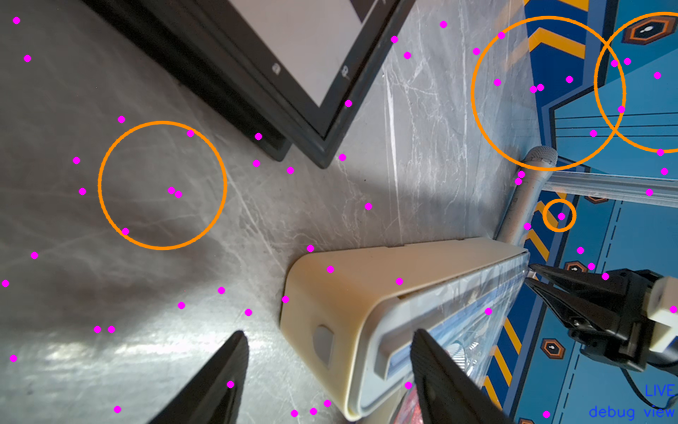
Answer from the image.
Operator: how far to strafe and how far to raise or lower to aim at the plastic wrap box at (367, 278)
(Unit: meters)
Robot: 0.017m to the right; 0.007m up
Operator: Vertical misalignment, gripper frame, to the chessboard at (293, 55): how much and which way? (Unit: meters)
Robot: 0.094m up
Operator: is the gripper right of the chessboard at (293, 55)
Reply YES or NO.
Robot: YES
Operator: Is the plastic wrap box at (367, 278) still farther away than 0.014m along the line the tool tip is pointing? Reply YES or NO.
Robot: YES
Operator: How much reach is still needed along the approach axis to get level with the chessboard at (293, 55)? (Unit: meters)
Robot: Approximately 0.024m
